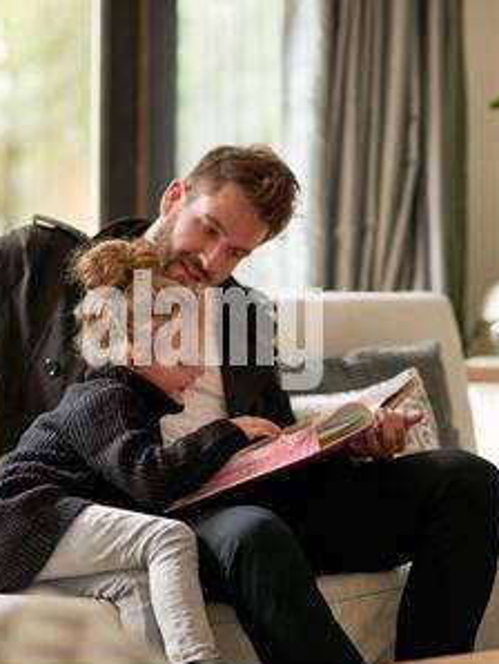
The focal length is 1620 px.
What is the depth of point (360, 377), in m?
3.059
